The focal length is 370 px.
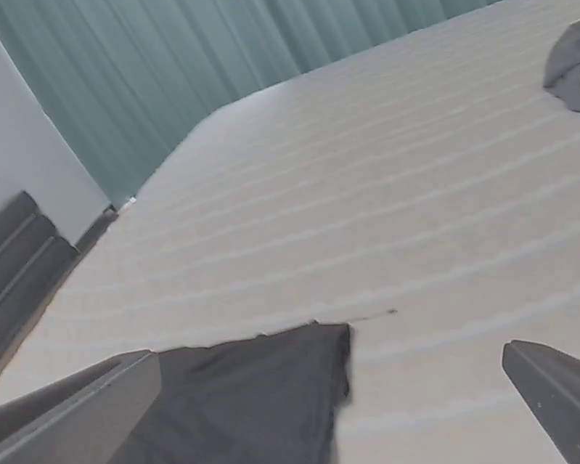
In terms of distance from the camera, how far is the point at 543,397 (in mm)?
73

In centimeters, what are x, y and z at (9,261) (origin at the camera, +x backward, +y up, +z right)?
(-193.0, -22.4, -161.9)

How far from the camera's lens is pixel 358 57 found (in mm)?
1324

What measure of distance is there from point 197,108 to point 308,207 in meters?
1.592

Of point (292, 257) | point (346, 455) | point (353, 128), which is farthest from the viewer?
point (353, 128)

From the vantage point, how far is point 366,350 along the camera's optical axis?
390mm

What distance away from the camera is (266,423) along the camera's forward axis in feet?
1.216

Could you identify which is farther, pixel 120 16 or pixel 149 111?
pixel 149 111

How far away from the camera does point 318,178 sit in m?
0.729

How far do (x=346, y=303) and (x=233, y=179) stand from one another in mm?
567

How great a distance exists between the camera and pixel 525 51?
70.5 centimetres

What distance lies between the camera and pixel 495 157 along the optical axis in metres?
0.507

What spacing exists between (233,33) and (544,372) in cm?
192.4

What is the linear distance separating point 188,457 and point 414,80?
0.907 meters

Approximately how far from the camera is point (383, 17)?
1.485m

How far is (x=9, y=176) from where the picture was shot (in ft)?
6.627

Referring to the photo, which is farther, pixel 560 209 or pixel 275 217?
pixel 275 217

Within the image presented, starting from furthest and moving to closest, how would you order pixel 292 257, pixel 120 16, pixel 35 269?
pixel 35 269
pixel 120 16
pixel 292 257

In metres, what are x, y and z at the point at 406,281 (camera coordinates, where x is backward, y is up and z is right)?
(-0.432, -0.060, 0.136)

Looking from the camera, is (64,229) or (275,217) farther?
(64,229)

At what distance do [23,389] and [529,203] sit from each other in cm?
89.5

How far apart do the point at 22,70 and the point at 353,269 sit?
264.0 centimetres

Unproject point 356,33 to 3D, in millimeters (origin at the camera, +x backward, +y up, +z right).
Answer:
(-1558, 910, 300)
